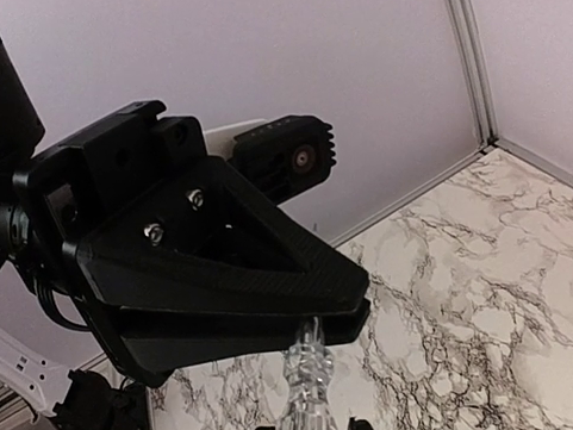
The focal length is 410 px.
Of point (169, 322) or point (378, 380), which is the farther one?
point (378, 380)

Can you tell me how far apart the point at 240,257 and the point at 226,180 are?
2.8 centimetres

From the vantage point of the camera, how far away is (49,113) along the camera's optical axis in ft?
1.610

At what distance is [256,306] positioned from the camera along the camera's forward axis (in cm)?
11.0

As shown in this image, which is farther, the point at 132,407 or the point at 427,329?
the point at 132,407

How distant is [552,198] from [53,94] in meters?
0.717

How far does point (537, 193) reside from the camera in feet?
1.750

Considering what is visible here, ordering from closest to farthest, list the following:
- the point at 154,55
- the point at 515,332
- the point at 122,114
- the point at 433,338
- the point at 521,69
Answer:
the point at 122,114 → the point at 515,332 → the point at 433,338 → the point at 154,55 → the point at 521,69

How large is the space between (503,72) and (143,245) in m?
0.667

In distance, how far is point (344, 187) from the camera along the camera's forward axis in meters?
0.686

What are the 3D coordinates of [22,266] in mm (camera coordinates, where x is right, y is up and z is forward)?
(-118, -21, 156)

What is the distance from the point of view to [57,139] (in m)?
0.509

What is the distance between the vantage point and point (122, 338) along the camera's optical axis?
5.21 inches

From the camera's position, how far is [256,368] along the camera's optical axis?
0.526 metres

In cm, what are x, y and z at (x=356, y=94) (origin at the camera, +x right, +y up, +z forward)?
(10.8, 18.8, 61.8)

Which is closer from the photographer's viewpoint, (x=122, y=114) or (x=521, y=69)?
(x=122, y=114)

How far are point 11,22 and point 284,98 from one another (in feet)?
1.337

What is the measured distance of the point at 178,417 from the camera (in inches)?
20.09

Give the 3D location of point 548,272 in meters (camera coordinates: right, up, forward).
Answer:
(0.324, -0.068, 0.433)

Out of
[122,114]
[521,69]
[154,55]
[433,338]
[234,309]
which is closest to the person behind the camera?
[234,309]

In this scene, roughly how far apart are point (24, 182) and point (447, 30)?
683 mm

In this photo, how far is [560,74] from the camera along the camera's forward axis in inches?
18.42

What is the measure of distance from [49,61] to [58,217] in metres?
0.468
